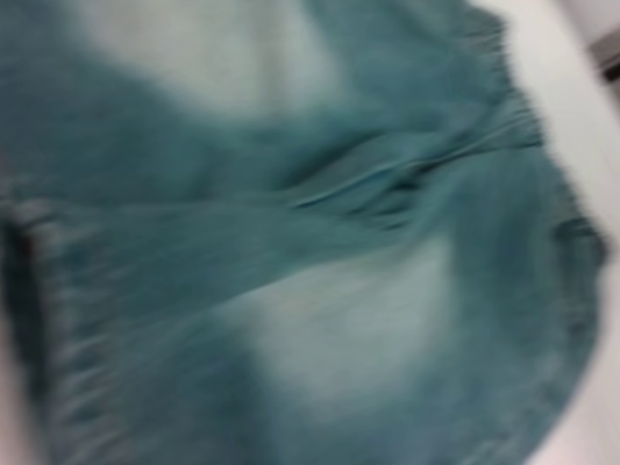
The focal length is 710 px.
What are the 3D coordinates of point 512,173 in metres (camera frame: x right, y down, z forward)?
(0.137, -0.040, 0.485)

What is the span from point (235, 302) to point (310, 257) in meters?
0.036

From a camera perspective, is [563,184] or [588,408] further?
[563,184]

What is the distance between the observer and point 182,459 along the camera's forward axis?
0.791 ft

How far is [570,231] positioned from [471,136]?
13.4 cm

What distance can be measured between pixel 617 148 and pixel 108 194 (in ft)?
2.177

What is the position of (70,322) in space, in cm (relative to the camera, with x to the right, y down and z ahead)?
(-7.4, 2.8, 21.9)

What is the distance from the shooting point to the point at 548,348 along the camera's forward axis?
0.454 metres

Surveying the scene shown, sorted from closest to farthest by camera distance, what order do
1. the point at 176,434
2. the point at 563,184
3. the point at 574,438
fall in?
the point at 176,434 < the point at 574,438 < the point at 563,184

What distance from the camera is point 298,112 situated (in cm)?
37.6

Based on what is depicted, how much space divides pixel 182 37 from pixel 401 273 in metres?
0.164

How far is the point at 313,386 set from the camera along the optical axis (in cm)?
30.1

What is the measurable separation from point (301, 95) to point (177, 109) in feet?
0.303

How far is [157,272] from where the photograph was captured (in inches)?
9.20

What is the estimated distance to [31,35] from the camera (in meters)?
0.274

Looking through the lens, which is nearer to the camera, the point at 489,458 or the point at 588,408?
the point at 489,458

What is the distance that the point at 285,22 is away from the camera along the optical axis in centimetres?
40.2

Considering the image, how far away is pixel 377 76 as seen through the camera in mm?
455

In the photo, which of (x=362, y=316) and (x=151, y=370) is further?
(x=362, y=316)

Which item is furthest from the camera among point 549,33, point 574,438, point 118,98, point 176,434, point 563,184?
point 549,33

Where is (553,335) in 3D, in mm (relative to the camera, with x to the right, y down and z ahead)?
(156, 67, 465)

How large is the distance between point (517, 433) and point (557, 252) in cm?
17.3

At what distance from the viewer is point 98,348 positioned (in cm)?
22.4
